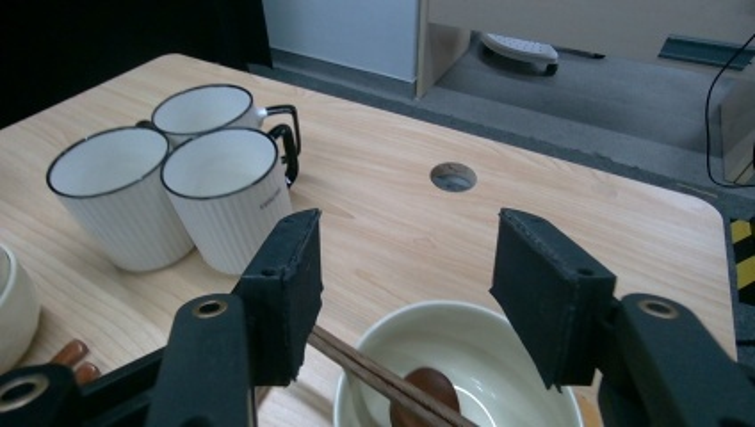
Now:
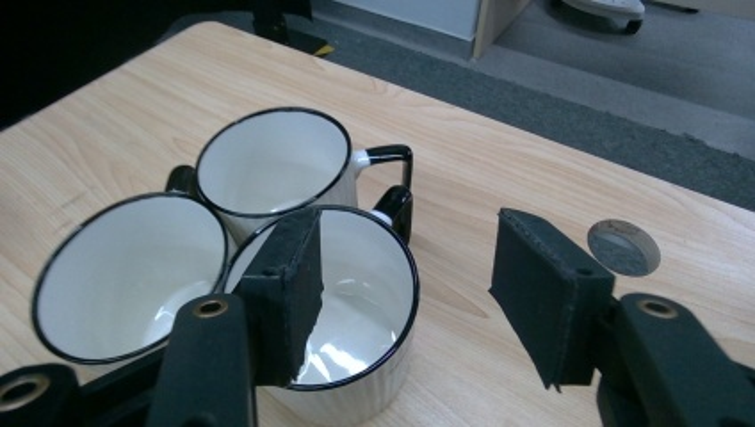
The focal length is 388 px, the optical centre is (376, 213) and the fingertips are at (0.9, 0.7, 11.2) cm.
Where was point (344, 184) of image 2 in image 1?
[246, 121]
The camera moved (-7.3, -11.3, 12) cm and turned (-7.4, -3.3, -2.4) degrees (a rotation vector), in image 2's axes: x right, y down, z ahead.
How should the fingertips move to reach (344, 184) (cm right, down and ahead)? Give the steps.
Match in image 1: (246, 121)
Lens distortion: small
With the camera's turn undone = (246, 121) rotated by (7.4, 3.3, 2.4) degrees = (271, 63)
Parallax in y = 63 − 184 = -121 px
Pixels from centre = 63 − 213 = -150 px
Depth = (focal length × move down − pixels from centre × move ahead) / parallax = (388 × (-11.3) − (-150) × 12) / (-121) = (-4384.4 − (-1800)) / (-121) = -2584.4 / (-121) = 21.4 cm
Right of the camera = (x − centre x) × depth / focal length = (344 − 376) × 21.4 / 388 = -1.8 cm
Down from the camera = (y − centre y) × depth / focal length = (184 − 213) × 21.4 / 388 = -1.6 cm
Offset = (right, down, depth) − fingertips = (-1.8, -1.6, 21.4) − (0.9, 0.7, 11.2) = (-2.7, -2.3, 10.2) cm
Between the fingers? no
